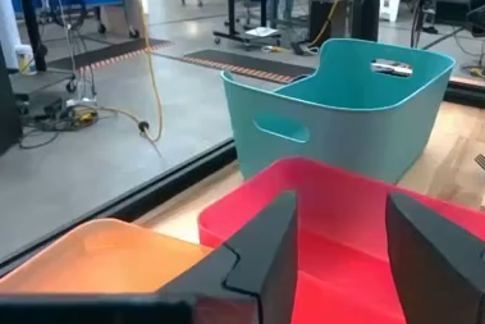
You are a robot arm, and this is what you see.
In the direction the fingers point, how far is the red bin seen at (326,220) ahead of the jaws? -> Roughly 22.2 centimeters ahead of the tips.
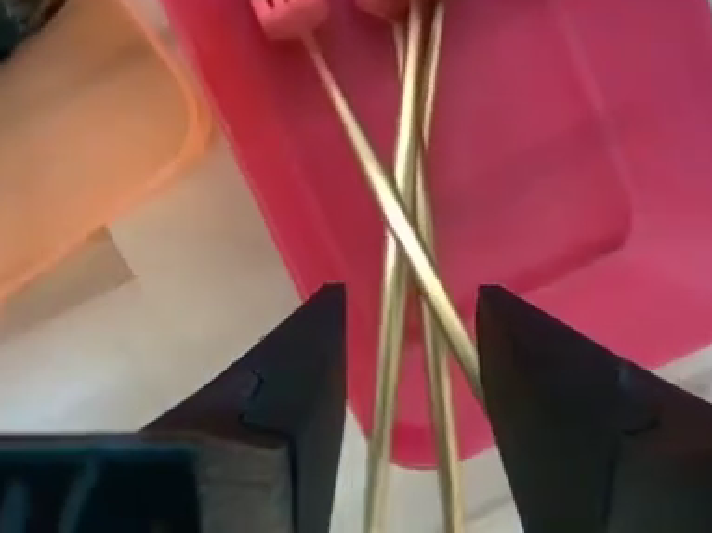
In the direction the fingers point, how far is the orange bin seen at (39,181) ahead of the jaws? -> Roughly 10.5 centimeters ahead of the tips.
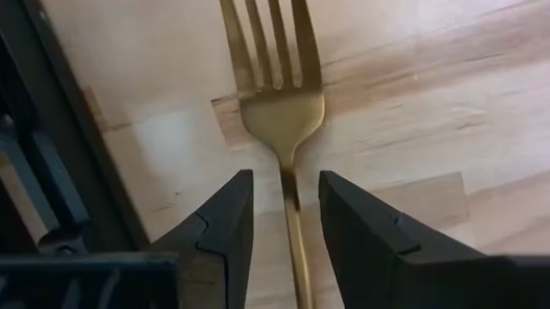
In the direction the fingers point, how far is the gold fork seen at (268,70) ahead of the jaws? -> Roughly 0.8 centimeters ahead of the tips.
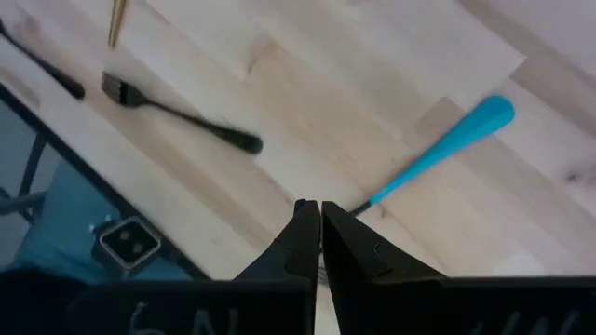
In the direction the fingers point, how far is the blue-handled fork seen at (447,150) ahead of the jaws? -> Roughly 10.1 centimeters ahead of the tips.
